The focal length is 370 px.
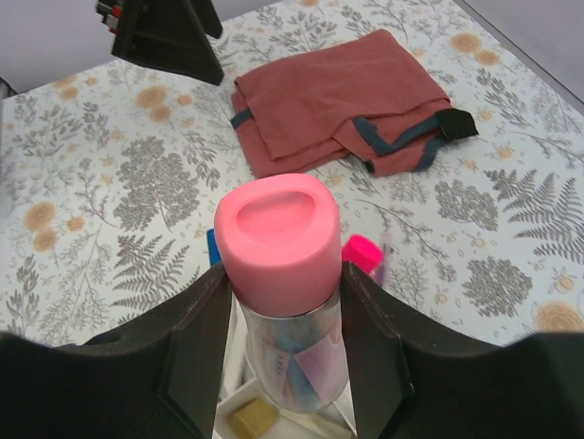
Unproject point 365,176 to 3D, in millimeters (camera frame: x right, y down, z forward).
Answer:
(84, -49, 425)

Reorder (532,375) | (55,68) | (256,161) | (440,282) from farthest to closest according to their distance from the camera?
(55,68)
(256,161)
(440,282)
(532,375)

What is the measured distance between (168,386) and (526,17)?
62.2 centimetres

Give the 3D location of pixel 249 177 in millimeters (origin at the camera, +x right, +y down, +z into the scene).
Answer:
(-51, -50, 445)

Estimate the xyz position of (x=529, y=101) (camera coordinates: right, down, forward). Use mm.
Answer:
(288, -142, 450)

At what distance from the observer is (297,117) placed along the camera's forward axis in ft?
1.472

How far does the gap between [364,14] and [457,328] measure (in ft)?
1.566

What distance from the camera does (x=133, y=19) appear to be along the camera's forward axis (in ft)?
0.819

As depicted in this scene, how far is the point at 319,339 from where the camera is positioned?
0.466ft

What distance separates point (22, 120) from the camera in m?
0.549

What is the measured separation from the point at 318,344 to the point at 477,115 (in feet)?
1.352

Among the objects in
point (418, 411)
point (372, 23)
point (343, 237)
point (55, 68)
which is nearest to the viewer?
point (418, 411)

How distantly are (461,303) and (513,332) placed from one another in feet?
0.157

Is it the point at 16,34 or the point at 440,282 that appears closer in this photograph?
the point at 440,282

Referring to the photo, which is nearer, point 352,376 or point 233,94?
point 352,376

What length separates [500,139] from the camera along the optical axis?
42.8 cm

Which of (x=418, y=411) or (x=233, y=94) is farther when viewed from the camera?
(x=233, y=94)

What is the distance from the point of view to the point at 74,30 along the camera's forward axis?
58.3 cm

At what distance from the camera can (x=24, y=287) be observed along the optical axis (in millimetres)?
408

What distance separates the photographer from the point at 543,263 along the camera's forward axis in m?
0.353

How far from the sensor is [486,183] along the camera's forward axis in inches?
15.84

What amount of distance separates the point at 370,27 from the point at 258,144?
0.274 m
